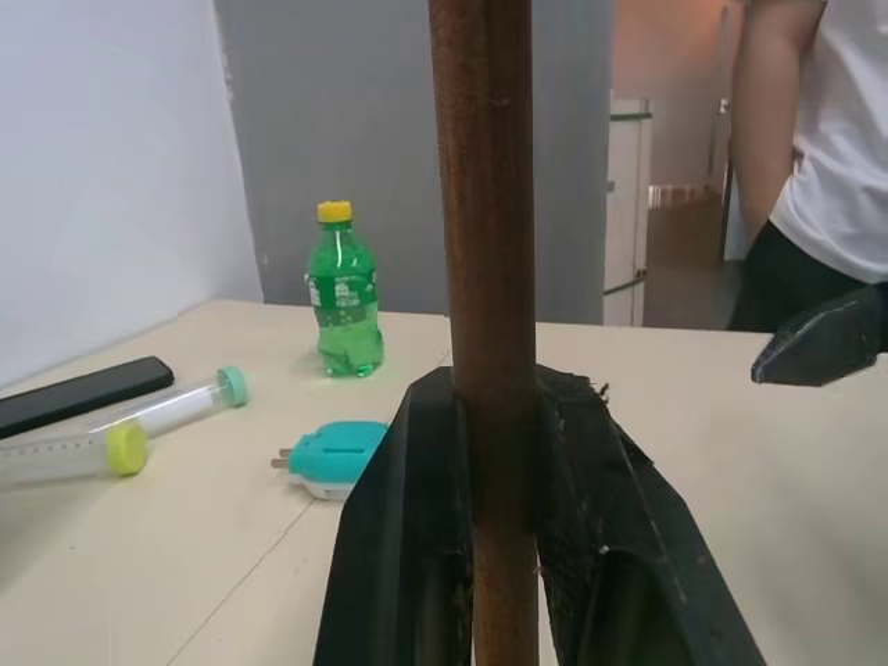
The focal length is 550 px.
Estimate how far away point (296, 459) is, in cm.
35.8
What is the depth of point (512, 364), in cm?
7.8
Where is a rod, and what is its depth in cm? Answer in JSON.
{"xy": [479, 35], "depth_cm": 6.7}
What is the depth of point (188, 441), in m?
0.440
